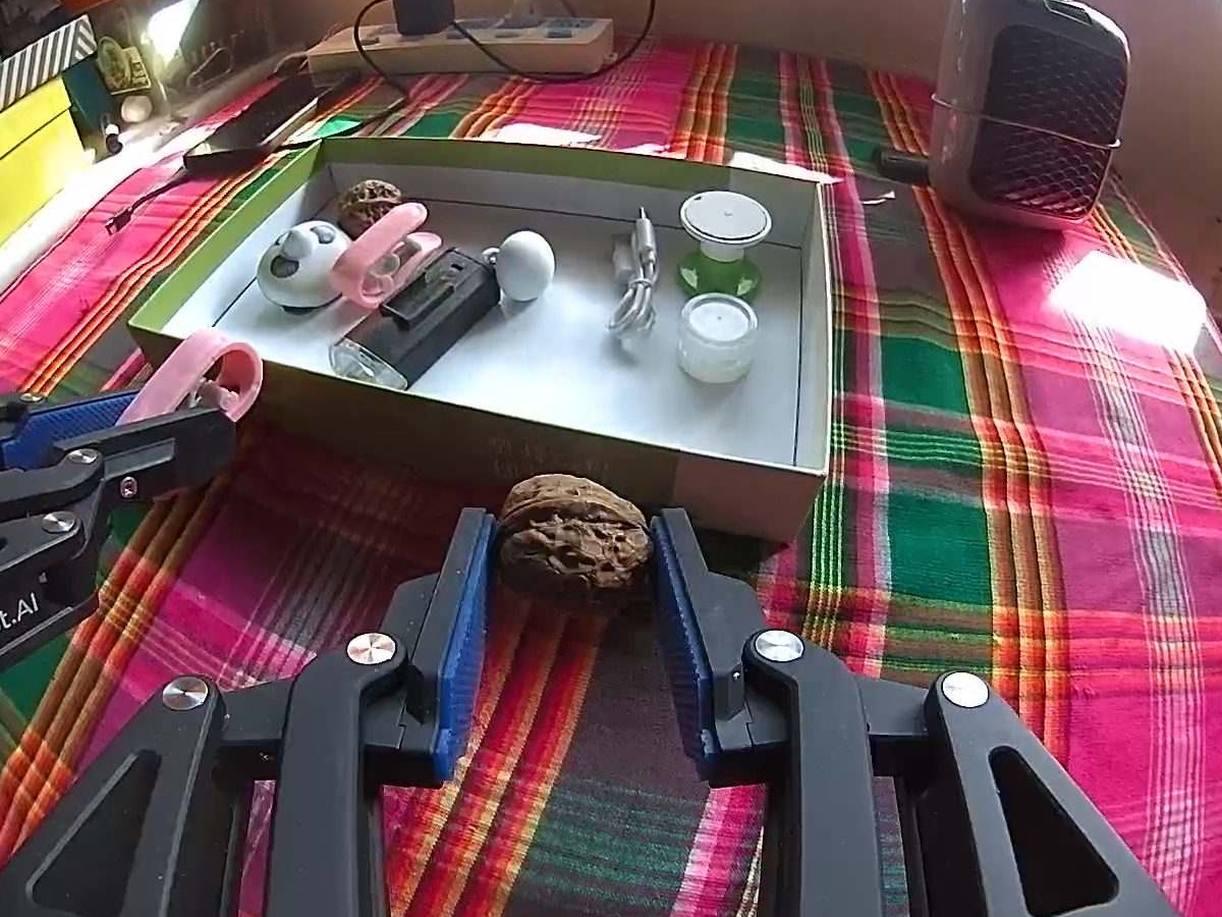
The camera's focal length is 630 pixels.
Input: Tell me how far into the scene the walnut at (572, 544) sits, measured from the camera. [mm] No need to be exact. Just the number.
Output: 105
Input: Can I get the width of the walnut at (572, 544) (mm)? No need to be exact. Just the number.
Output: 28
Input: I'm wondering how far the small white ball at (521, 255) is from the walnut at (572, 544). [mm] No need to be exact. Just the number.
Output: 144
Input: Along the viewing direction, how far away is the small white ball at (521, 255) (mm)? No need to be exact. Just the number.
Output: 228
